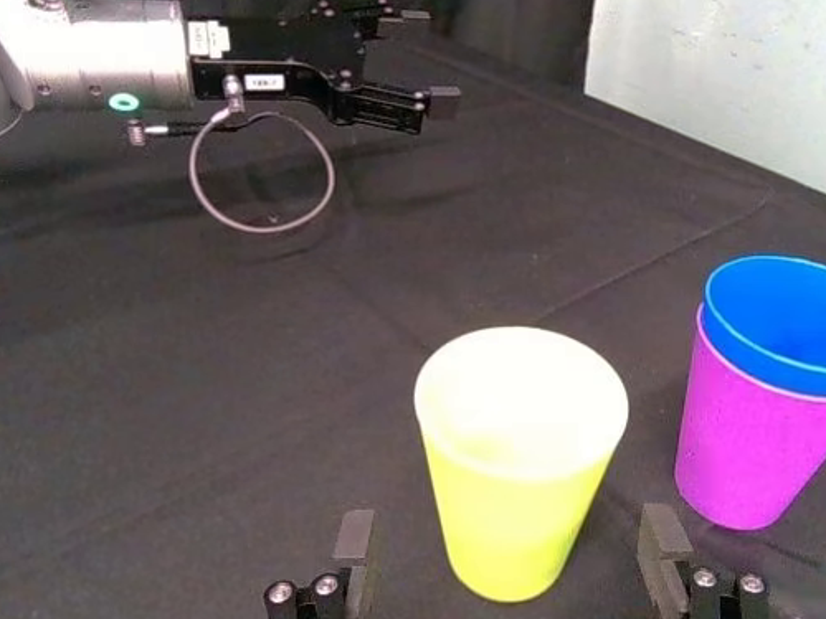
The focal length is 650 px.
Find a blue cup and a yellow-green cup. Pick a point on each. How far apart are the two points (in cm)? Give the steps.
Blue cup: pixel (800, 324), depth: about 24.7 cm
Yellow-green cup: pixel (521, 406), depth: about 22.6 cm
Difference across the image: about 11.2 cm
Depth difference = 24.7 - 22.6 = 2.1 cm
Straight-line distance = sqrt(difference across the image^2 + depth difference^2) = sqrt(11.2^2 + 2.1^2) = 11.4 cm
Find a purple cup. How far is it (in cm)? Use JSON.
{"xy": [755, 439], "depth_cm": 21.6}
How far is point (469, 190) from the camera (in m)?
0.479
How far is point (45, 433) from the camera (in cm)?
28.4
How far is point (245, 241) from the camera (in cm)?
41.3
